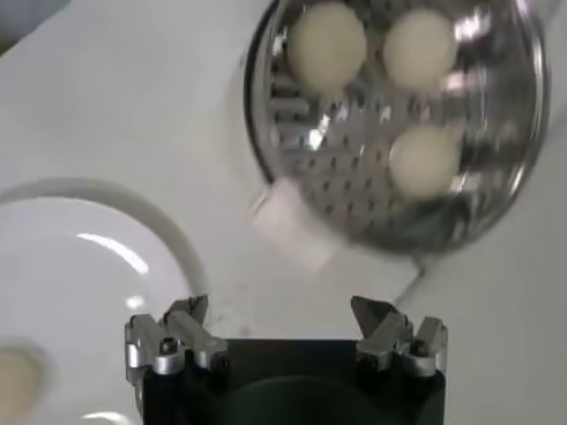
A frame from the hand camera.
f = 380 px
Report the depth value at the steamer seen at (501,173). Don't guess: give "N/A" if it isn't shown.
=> 41.4 centimetres.
